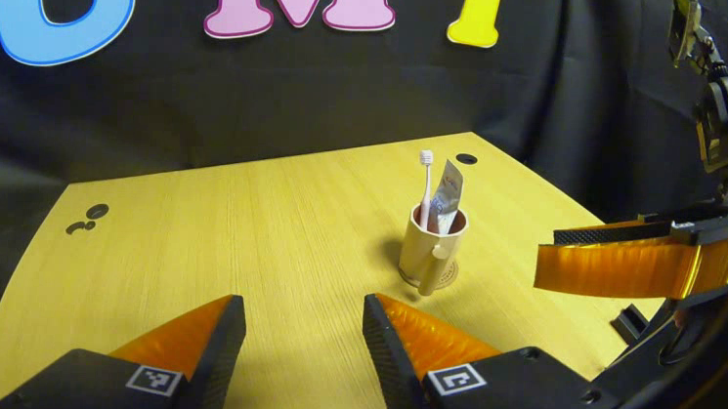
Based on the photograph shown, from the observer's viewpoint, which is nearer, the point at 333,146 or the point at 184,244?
the point at 184,244

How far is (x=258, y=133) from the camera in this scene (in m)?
0.569

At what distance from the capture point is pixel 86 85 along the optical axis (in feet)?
1.082

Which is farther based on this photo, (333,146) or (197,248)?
(333,146)

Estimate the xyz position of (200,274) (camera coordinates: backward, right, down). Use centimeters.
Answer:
(-39.5, -22.6, 12.3)

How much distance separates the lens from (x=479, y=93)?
73.6 centimetres

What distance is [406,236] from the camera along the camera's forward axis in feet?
1.384

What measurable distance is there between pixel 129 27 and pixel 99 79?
0.382ft

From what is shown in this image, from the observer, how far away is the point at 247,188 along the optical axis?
573 millimetres

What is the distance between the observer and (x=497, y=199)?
1.999 ft

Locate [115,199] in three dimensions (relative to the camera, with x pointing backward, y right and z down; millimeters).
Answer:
(-485, -493, 7)

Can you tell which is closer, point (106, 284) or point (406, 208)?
point (106, 284)

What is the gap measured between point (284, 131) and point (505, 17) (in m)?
0.639

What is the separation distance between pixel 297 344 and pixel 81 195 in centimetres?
57.6

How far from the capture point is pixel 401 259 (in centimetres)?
44.4

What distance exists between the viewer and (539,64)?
75.2cm

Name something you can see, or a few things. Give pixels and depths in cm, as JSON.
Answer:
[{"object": "cup", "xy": [430, 254], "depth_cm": 35.5}]

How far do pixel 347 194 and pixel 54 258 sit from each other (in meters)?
0.572
